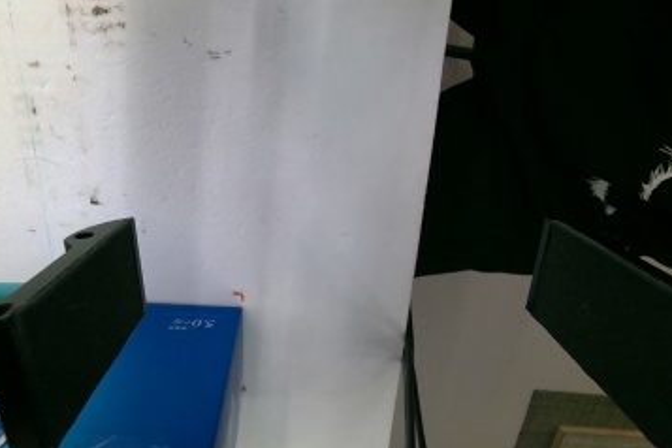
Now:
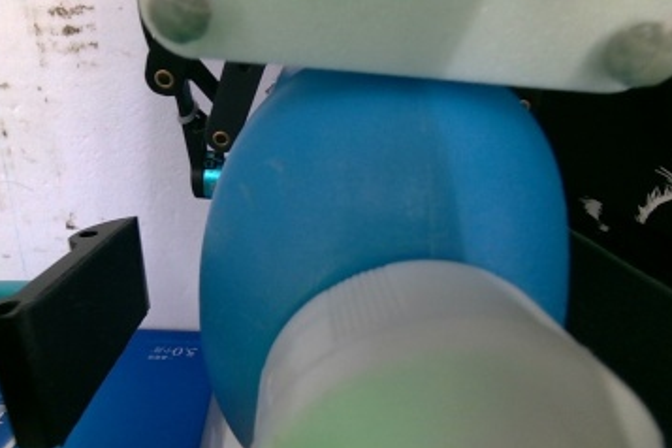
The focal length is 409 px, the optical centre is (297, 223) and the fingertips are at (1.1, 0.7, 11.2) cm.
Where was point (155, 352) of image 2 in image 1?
[175, 324]
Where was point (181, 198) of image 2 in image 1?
[201, 174]
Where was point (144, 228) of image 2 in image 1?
[165, 204]
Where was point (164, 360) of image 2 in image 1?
[185, 330]
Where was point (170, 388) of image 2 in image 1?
[191, 355]
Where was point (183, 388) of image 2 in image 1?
[204, 355]
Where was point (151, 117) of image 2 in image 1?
[174, 96]
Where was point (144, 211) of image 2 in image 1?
[165, 187]
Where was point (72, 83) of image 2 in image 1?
[99, 62]
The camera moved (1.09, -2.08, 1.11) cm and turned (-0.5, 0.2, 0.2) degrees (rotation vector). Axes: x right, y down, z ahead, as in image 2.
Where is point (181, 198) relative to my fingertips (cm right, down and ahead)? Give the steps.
Match in image 1: (201, 174)
Lens distortion: small
Without the rotation = (201, 174) rotated by (0.5, -0.2, -0.2) degrees = (199, 171)
Parallax in y = 171 - 198 = -27 px
Pixels from centre = 171 - 223 = -52 px
Depth = (focal length * move down - pixels from centre * move ahead) / parallax = (409 * (-2.08) - (-52) * 1.11) / (-27) = (-850.72 - (-57.72)) / (-27) = -793 / (-27) = 29.4 cm
Right of the camera = (x - centre x) * depth / focal length = (181 - 297) * 29.4 / 409 = -8.3 cm
Down from the camera = (y - centre y) * depth / focal length = (198 - 223) * 29.4 / 409 = -1.8 cm
From the fingertips = (right, down, depth) - fingertips = (-8.3, -1.8, 29.4) - (1.1, 0.7, 11.2) = (-9.4, -2.5, 18.2) cm
Between the fingers? no
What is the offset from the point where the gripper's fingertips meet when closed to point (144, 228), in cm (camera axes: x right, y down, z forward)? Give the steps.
Match in image 1: (165, 204)
Lens distortion: small
Without the rotation = (165, 204) rotated by (0.5, -0.2, -0.2) degrees = (163, 201)
Parallax in y = 201 - 228 = -27 px
Pixels from centre = 201 - 223 = -22 px
Depth = (focal length * move down - pixels from centre * move ahead) / parallax = (409 * (-2.08) - (-22) * 1.11) / (-27) = (-850.72 - (-24.42)) / (-27) = -826.3 / (-27) = 30.6 cm
Right of the camera = (x - centre x) * depth / focal length = (144 - 297) * 30.6 / 409 = -11.4 cm
Down from the camera = (y - centre y) * depth / focal length = (228 - 223) * 30.6 / 409 = 0.4 cm
From the fingertips = (right, down, depth) - fingertips = (-11.4, 0.4, 30.6) - (1.1, 0.7, 11.2) = (-12.5, -0.3, 19.4) cm
Between the fingers? no
